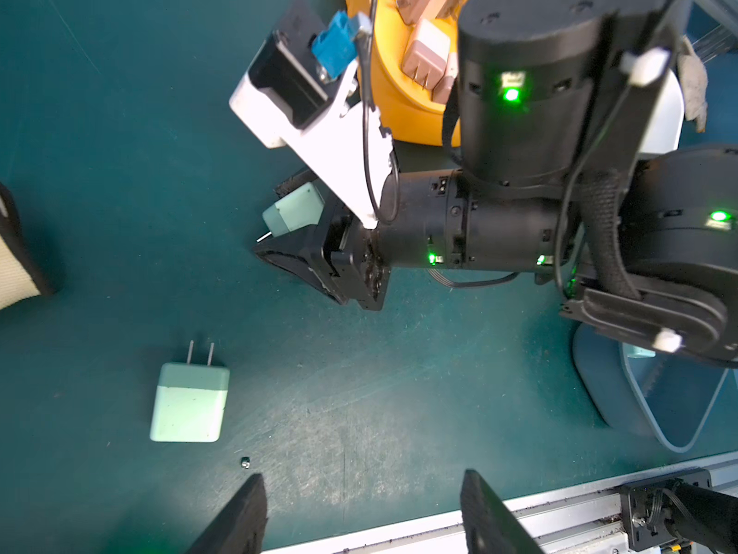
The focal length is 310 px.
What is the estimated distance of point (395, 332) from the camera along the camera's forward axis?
0.935ft

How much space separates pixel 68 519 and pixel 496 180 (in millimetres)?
303

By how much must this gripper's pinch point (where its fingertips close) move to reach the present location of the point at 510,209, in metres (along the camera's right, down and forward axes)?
(0.069, -0.085, 0.058)

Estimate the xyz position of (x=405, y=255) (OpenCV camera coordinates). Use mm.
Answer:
(21, -11, 181)

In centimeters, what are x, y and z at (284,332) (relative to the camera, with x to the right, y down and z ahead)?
(-6.8, 4.2, 24.7)

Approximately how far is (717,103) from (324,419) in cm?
86.1

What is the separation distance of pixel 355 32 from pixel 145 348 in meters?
0.218

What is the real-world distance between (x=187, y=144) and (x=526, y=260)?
25.0cm

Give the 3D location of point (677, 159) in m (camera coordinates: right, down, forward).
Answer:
(0.136, -0.049, 0.141)

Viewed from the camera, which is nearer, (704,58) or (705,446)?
(705,446)

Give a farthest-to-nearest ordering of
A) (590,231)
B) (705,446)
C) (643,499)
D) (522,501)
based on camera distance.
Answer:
(705,446) → (643,499) → (522,501) → (590,231)

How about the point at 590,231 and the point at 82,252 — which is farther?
the point at 82,252

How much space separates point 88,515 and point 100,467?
0.026 metres

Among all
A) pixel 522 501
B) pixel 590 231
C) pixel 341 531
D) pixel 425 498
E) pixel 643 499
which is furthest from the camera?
pixel 643 499

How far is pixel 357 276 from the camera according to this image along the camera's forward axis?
0.181 meters

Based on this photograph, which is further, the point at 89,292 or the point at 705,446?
the point at 705,446

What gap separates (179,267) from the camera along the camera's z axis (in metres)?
0.225

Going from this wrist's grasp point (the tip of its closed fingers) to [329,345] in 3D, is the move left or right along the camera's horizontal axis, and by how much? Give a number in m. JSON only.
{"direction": "left", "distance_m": 0.033}

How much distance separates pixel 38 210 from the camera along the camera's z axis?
0.200 metres

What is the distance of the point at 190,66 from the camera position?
0.824 feet

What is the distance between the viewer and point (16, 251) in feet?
0.562

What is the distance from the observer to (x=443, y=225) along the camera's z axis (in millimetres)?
165

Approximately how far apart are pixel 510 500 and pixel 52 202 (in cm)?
45.0

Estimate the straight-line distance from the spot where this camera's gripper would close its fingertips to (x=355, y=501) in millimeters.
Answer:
196

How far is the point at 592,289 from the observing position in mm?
141

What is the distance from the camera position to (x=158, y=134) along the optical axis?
0.769 feet

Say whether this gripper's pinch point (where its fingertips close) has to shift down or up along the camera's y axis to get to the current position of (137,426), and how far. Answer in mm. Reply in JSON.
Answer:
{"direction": "down", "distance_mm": 39}
